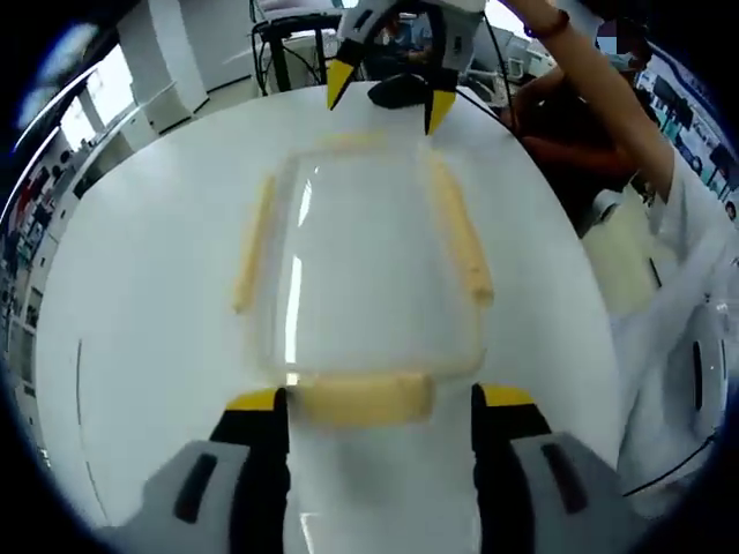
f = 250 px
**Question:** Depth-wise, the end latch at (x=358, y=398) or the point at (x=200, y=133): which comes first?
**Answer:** end latch at (x=358, y=398)

